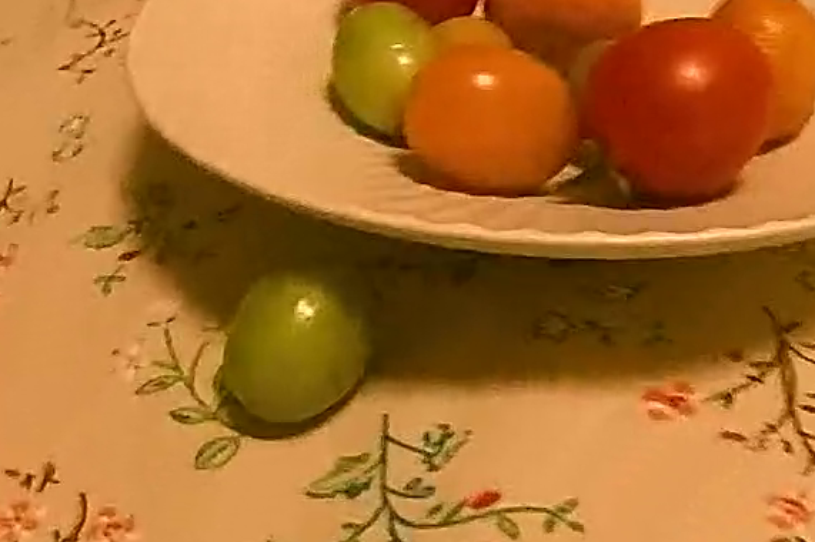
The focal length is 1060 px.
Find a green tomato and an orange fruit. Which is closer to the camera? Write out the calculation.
Green tomato: at (294, 360), depth: about 18.8 cm
Orange fruit: at (785, 32), depth: about 21.9 cm
Compare the depths: 18.8 < 21.9
Answer: green tomato
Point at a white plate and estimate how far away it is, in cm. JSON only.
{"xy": [231, 50], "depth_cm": 24.8}
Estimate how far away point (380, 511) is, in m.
0.182
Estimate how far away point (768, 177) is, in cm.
22.0
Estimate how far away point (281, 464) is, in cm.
19.3
